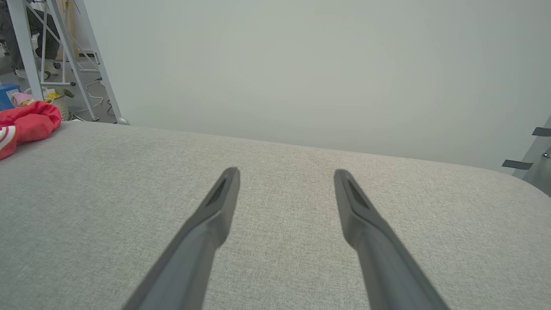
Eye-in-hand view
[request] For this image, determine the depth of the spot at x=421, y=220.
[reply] 28.1 cm
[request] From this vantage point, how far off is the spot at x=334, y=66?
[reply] 52.2 cm
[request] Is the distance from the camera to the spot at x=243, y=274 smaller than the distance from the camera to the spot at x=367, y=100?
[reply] Yes
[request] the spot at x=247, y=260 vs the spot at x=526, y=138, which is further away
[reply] The spot at x=526, y=138
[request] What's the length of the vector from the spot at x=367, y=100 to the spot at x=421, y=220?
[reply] 33.3 cm
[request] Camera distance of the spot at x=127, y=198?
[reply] 28.5 cm
